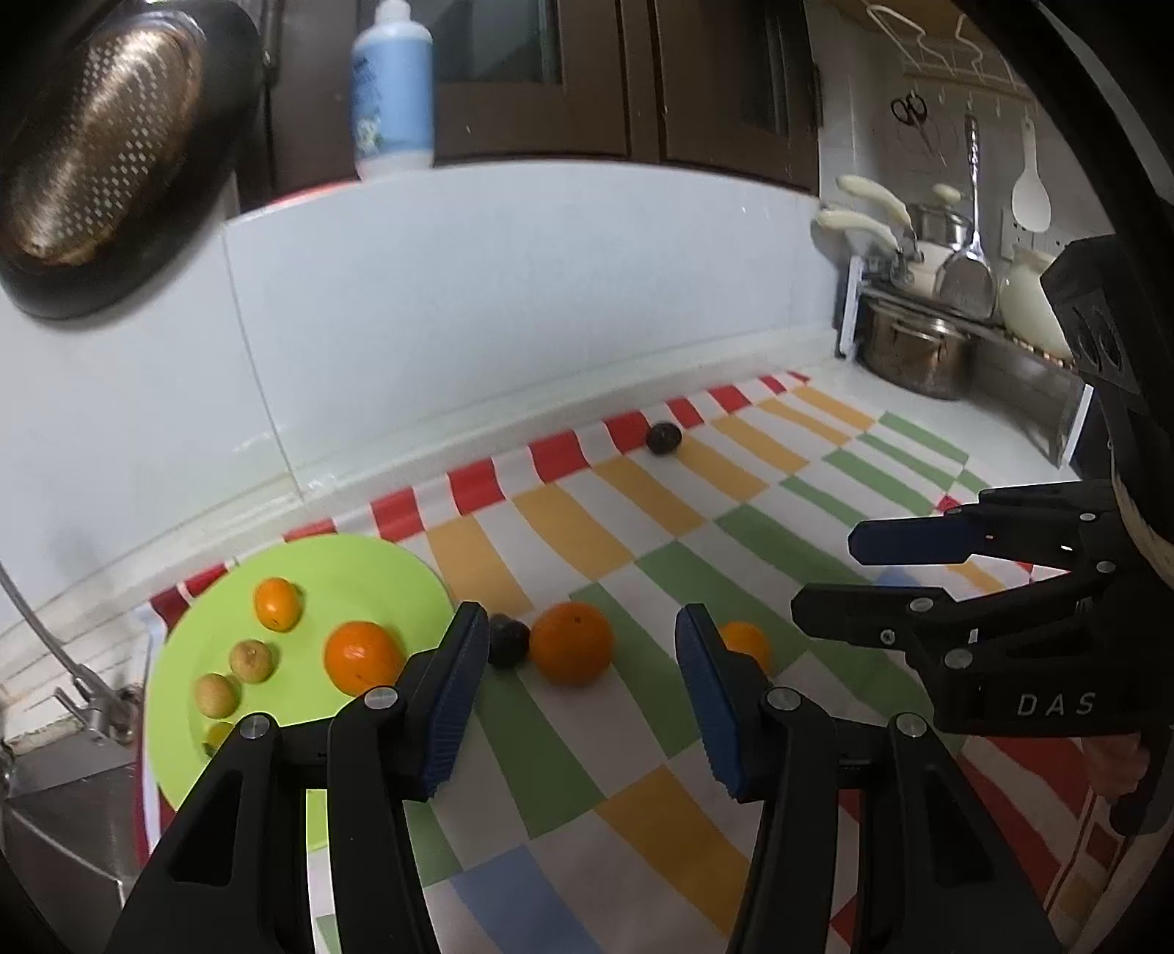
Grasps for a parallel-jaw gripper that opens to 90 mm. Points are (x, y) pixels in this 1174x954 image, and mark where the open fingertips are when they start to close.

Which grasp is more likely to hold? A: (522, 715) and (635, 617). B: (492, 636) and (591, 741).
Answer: A

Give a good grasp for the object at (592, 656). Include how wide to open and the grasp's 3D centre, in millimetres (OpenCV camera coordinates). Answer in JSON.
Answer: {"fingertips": [[511, 665], [635, 650]], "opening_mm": 62, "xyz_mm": [-4, 79, 214]}

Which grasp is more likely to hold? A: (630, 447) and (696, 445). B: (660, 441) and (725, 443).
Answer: A

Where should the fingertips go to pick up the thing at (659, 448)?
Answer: [[632, 434], [696, 459]]

